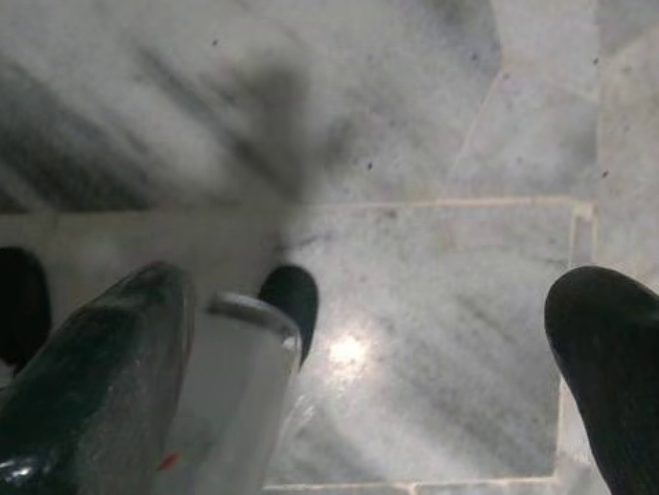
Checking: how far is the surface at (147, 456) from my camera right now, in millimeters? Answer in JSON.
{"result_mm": 76}
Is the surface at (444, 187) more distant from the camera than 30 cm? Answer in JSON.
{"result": true}
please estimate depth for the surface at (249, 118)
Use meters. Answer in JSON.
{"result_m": 0.63}
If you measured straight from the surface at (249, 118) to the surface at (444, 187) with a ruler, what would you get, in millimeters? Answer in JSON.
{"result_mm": 231}
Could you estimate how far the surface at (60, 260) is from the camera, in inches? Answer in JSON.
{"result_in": 25}
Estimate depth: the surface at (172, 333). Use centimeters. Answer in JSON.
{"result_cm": 9}
